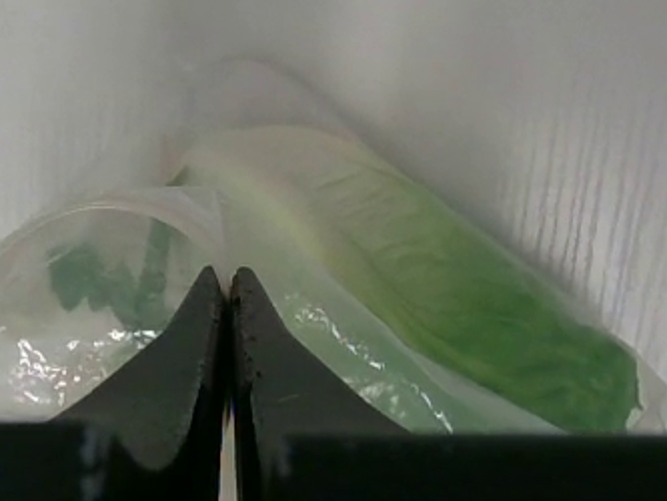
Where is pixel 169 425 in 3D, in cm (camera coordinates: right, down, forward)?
(-1.7, 1.8, 8.0)

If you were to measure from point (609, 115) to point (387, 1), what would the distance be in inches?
3.73

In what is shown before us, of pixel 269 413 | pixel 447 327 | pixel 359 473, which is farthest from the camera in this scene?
pixel 447 327

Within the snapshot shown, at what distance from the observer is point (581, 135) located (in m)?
0.312

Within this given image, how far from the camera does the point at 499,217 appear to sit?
0.320 m

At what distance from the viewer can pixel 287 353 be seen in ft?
0.352

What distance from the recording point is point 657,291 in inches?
12.62

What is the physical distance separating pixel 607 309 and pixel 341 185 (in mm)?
115

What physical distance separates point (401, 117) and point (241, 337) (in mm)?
216

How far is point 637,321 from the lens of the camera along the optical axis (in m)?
0.323

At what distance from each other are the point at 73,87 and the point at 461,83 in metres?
0.166

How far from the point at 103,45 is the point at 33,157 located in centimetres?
6.1

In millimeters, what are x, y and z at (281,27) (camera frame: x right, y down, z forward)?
(-22, -91, 316)

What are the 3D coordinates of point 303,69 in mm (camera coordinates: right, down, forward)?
(-13, -75, 318)

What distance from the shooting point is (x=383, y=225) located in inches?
11.99

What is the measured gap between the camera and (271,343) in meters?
0.111

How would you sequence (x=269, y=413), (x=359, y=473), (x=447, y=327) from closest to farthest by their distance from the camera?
1. (x=359, y=473)
2. (x=269, y=413)
3. (x=447, y=327)

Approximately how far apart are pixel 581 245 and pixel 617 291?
23 millimetres

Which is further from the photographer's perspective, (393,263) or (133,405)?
(393,263)

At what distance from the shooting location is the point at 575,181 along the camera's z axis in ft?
1.034

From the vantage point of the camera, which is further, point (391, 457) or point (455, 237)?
point (455, 237)

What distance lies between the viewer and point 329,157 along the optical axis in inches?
12.28

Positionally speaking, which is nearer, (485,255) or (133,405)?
(133,405)
